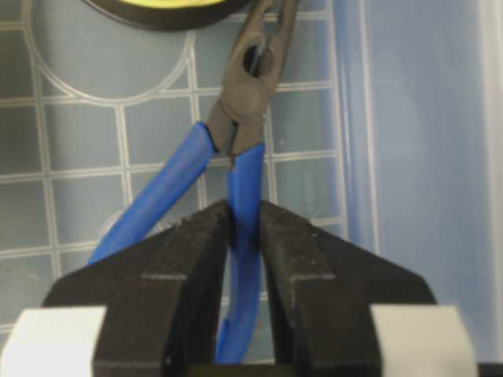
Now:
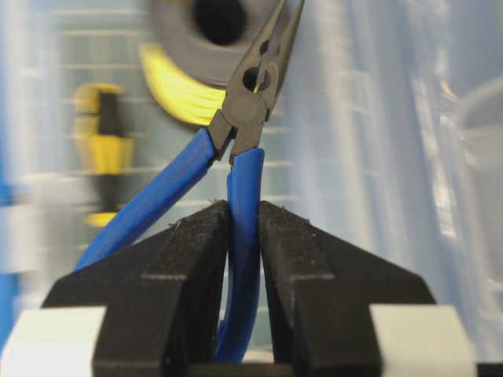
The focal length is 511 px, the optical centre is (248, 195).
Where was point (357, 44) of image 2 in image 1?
out of view
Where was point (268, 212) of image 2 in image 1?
on the gripper
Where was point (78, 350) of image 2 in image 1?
on the gripper
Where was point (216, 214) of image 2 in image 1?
on the gripper
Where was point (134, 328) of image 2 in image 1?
on the gripper
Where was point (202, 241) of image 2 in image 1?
on the gripper
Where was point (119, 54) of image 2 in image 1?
out of view
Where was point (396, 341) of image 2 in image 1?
on the gripper
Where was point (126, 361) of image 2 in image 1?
on the gripper
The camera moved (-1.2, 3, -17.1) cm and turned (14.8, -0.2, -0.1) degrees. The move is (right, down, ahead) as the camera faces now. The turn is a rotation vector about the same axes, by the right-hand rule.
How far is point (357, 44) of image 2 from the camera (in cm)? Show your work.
In image 1: out of view, so can't triangulate
Estimated depth ≈ 37.0 cm
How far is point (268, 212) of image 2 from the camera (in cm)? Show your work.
In image 1: it moves with the camera, so can't triangulate
Estimated depth ≈ 13.7 cm
